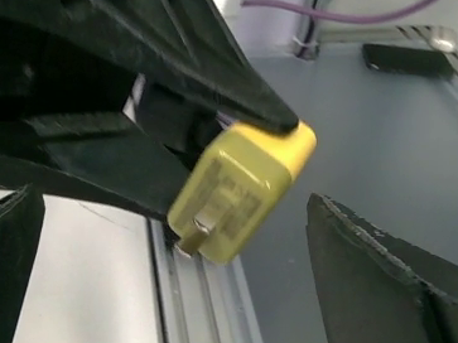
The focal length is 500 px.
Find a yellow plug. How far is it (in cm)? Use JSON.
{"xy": [246, 170], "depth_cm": 14.4}
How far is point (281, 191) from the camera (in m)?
0.15
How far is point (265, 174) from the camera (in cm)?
14.5
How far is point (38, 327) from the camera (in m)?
0.47
